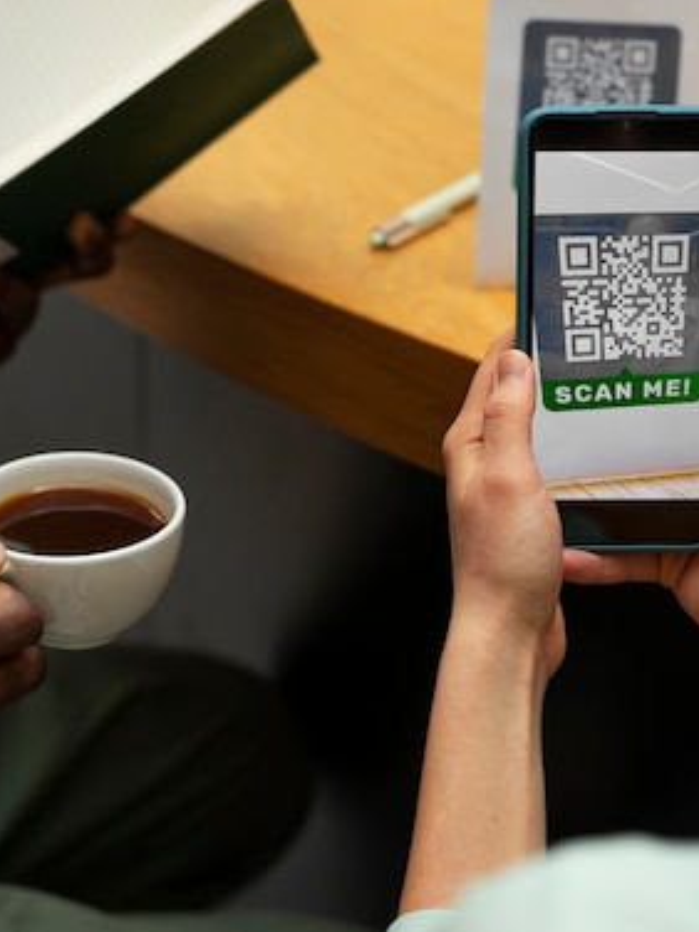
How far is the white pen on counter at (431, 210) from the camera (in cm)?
110.9
